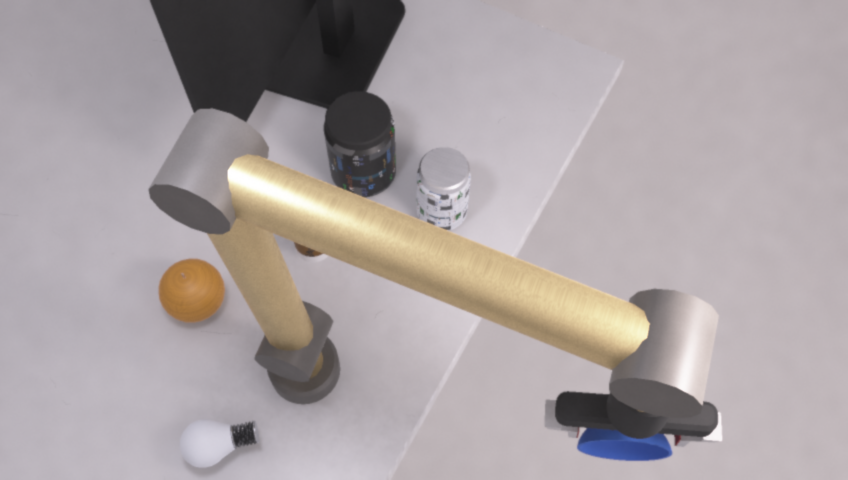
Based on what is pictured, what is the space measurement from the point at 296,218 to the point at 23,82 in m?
0.775

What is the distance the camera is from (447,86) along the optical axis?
3.740 feet

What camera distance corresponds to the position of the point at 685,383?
51.7 centimetres

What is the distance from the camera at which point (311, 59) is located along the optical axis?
3.765 ft

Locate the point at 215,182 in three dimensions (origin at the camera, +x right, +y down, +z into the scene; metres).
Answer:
(-0.141, -0.039, 0.550)

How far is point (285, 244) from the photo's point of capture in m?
1.020

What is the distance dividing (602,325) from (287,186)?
0.758 ft

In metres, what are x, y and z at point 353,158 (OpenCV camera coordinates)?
(-0.084, -0.097, 0.968)

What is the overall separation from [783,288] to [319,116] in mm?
1313

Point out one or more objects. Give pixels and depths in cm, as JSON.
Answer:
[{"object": "bowl", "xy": [623, 447], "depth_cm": 80.3}, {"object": "jar", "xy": [360, 143], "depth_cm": 94.9}]

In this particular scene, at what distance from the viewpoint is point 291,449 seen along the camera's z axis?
90.0 cm

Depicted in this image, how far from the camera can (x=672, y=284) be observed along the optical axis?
1.929 m

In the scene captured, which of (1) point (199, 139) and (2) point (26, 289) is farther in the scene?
(2) point (26, 289)

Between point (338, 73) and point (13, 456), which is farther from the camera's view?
point (338, 73)

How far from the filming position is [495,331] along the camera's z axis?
1.869 metres

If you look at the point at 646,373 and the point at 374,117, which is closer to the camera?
the point at 646,373

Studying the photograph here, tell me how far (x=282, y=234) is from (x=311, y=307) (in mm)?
284

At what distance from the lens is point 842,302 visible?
191.2cm
